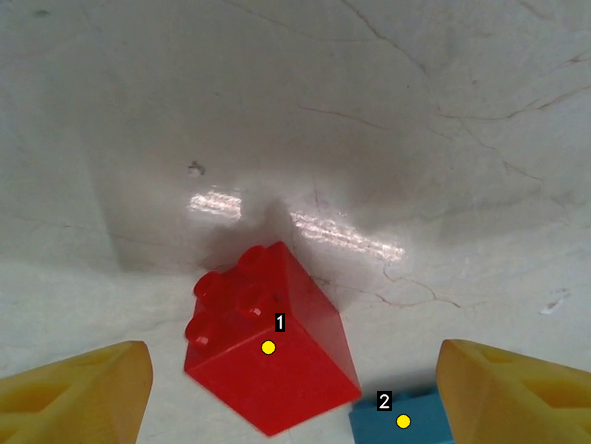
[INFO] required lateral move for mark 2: Right.
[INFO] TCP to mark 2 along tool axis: 24 millimeters.
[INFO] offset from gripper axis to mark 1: 6 millimeters left / 8 millimeters up.
